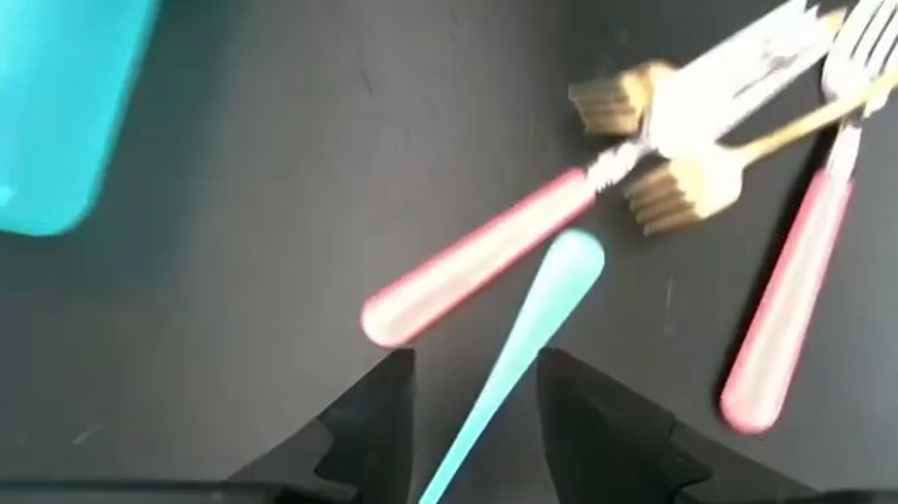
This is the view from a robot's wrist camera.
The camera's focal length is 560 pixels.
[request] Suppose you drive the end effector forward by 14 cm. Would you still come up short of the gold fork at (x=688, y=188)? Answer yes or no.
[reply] No.
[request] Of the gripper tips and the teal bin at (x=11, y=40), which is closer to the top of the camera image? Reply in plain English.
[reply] The teal bin at (x=11, y=40) is nearer the top of the camera image than the gripper tips.
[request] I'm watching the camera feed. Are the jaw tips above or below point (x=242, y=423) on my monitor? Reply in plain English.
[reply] The jaw tips appear above point (x=242, y=423) in the photo.
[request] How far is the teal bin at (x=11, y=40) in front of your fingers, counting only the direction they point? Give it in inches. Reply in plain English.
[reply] Projected onto the approach axis, the distance from the fingertips to the teal bin at (x=11, y=40) comes to 3.8 in.
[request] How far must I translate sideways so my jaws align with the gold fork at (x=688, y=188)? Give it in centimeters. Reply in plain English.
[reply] The side-to-side move that centers the gripper on the gold fork at (x=688, y=188) is 9.0 cm right.
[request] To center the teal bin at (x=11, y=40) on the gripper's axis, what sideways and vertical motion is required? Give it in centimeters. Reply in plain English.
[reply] To line the gripper up with the teal bin at (x=11, y=40) in its own frame, it should move 14.6 cm left and 6.6 cm up.
